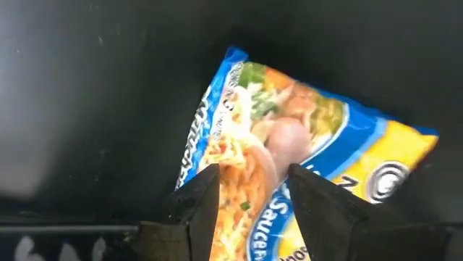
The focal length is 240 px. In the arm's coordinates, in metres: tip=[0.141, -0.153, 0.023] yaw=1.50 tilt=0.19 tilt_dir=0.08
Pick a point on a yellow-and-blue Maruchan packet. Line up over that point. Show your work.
Yellow-and-blue Maruchan packet: at (304, 138)
Spot straight below the gripper: (255, 173)
Gap right in the image ≈ 0.023 m
Gap up in the image ≈ 0.016 m
Image right, in the arm's axes = (cos(yaw), sin(yaw)) = (cos(1.50), sin(1.50)) = (0.071, 0.997)
Image up, in the arm's axes = (-sin(yaw), cos(yaw)) = (-0.997, 0.071)
Move = gap right * image right + gap up * image up = 0.023 * (0.071, 0.997) + 0.016 * (-0.997, 0.071) = (-0.014, 0.024) m
New position = tip + move = (0.141, -0.153) + (-0.014, 0.024) = (0.127, -0.129) m
Distance to move = sqrt((-0.014)^2 + 0.024^2) = 0.028 m
Lined up already (within 0.02 m)? 0.028 >= 0.02, so no
